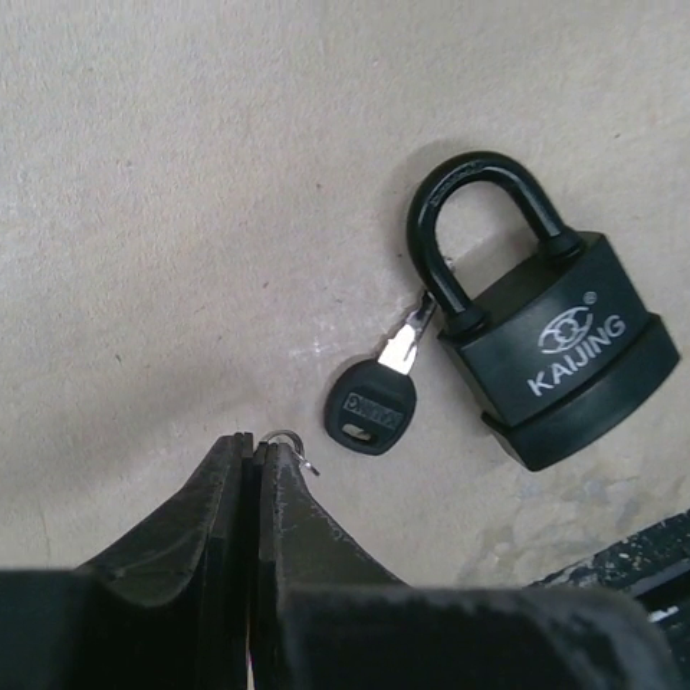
[request] Which should a helper touch first if told to work through the objects from left to right in this photo, the black padlock near [561, 348] or the key near [371, 401]?
[reply] the key
[request] If the image were spun a whole turn in its own plane, would the key near [371, 401] lie to the left or right of the black padlock near [561, 348]?
[reply] left
